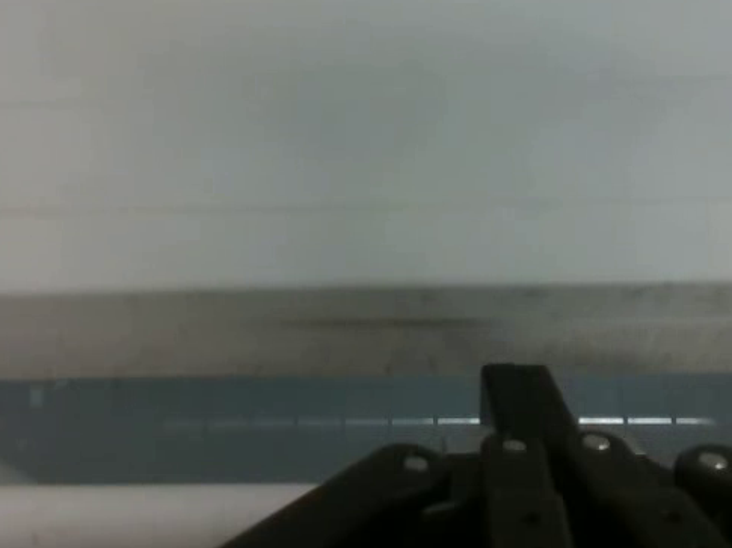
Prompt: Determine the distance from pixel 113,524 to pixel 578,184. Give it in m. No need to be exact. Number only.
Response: 0.13

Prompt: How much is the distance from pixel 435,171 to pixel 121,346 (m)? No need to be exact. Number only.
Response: 0.09

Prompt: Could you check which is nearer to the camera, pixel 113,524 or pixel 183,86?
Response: pixel 113,524

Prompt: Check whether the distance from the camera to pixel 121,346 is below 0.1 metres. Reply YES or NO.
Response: NO

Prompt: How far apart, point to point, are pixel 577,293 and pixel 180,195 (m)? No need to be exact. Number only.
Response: 0.10

